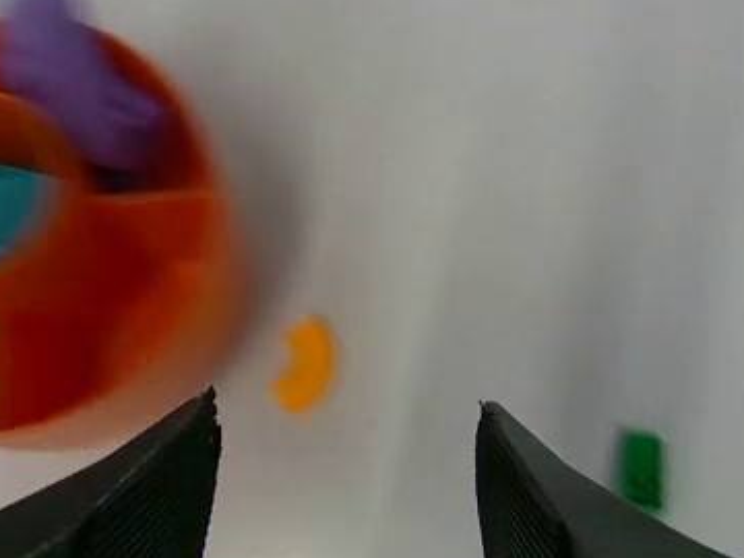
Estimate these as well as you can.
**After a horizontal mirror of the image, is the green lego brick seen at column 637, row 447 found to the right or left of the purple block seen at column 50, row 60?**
left

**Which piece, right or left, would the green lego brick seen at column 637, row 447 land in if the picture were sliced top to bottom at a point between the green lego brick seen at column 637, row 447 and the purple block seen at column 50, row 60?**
right

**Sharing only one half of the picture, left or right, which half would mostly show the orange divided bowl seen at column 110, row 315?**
left

